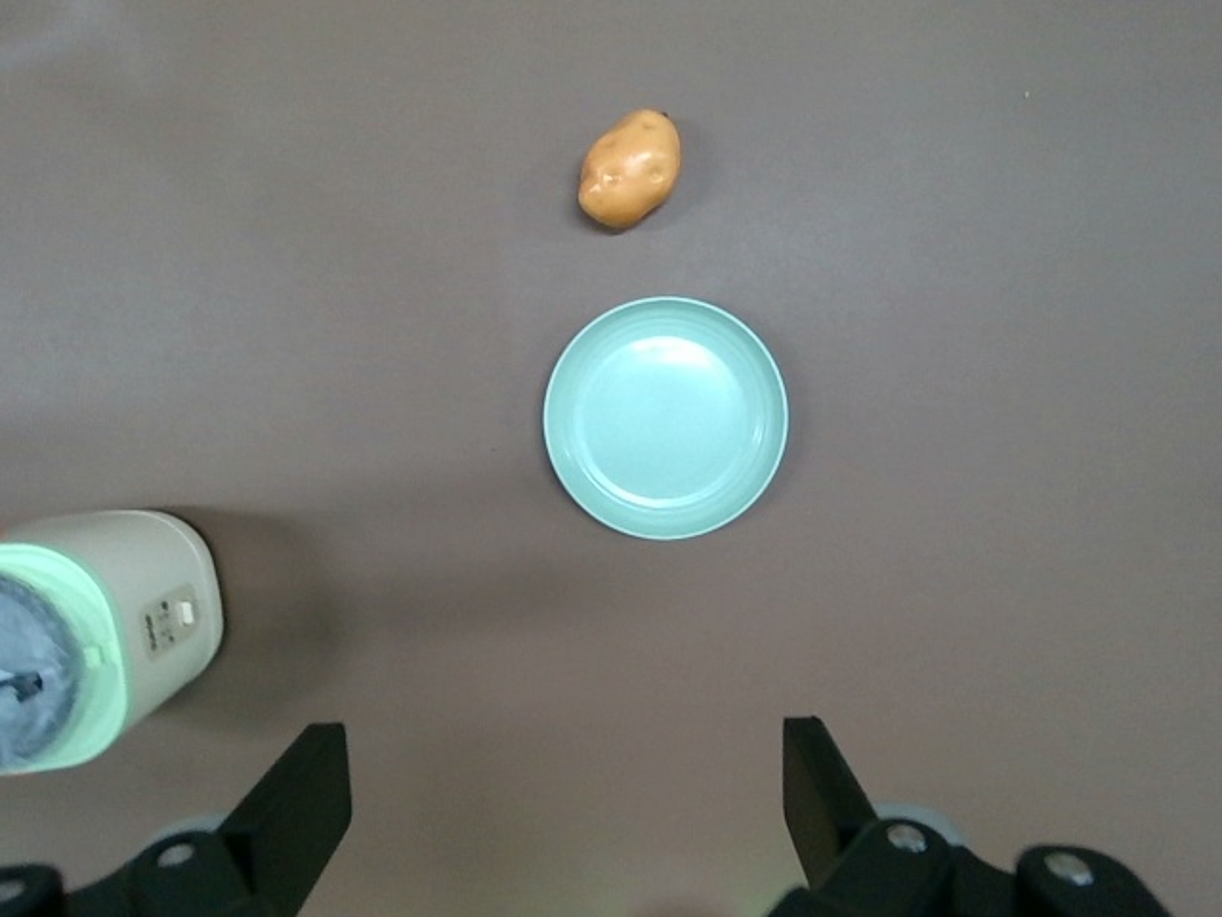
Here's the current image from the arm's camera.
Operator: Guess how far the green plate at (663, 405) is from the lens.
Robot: Roughly 0.612 m.
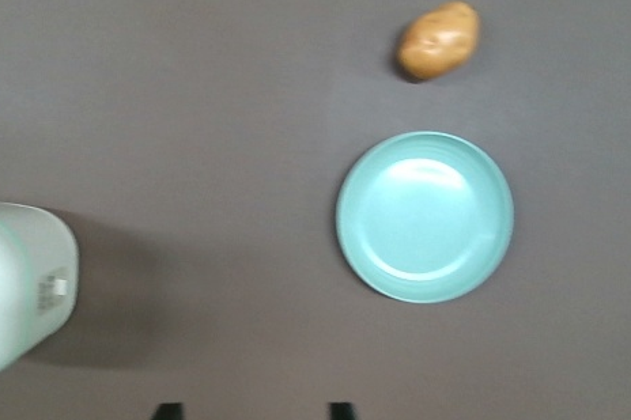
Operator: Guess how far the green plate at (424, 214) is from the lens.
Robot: Roughly 0.616 m.
